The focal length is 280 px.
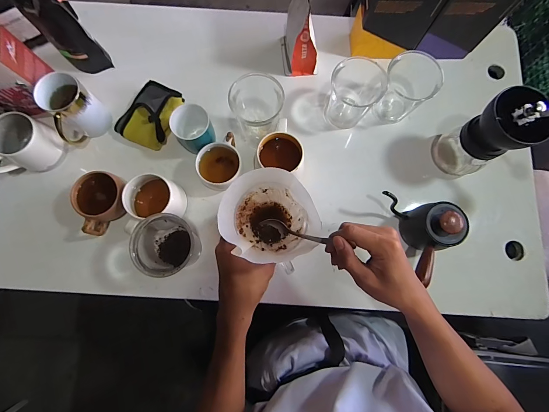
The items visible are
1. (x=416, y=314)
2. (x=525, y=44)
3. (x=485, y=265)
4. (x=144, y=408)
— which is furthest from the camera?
(x=144, y=408)

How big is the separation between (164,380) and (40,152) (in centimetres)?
142.5

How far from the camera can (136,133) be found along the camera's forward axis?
524mm

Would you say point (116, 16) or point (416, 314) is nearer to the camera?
point (416, 314)

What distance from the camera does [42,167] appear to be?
50.2cm

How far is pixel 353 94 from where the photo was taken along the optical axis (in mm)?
561

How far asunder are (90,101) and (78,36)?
115mm

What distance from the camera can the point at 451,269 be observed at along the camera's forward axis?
0.546 m

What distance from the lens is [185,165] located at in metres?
0.541

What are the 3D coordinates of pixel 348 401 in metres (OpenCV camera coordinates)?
(0.085, 0.225, 0.324)

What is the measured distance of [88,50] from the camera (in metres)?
0.517

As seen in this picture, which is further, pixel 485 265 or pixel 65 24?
pixel 485 265

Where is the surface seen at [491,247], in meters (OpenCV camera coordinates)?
(0.399, 0.076, 0.517)

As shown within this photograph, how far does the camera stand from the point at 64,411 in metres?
1.213

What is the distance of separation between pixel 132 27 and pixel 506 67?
76.4cm

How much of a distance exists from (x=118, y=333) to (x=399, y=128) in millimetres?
1587

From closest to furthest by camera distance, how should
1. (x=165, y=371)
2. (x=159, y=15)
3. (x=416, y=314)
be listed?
(x=416, y=314), (x=159, y=15), (x=165, y=371)

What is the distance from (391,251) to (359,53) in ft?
1.485

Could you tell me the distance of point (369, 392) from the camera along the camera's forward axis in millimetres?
353

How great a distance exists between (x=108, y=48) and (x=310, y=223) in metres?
0.560

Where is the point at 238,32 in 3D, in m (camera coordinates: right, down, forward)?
(-0.073, -0.355, 0.576)

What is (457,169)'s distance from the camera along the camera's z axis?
1.706 ft

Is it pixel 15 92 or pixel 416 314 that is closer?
pixel 416 314
